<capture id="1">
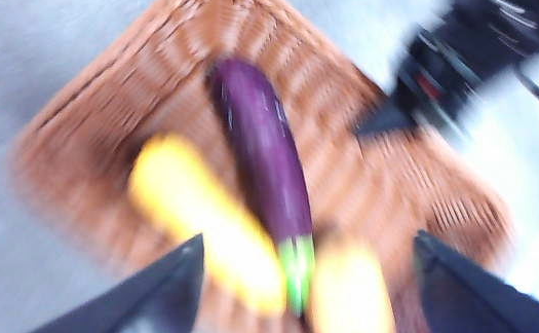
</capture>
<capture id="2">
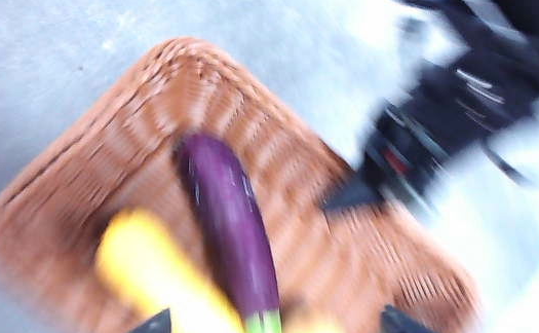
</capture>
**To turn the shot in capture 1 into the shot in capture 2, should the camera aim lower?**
no

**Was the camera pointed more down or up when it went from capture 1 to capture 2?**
up

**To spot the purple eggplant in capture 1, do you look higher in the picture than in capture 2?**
yes

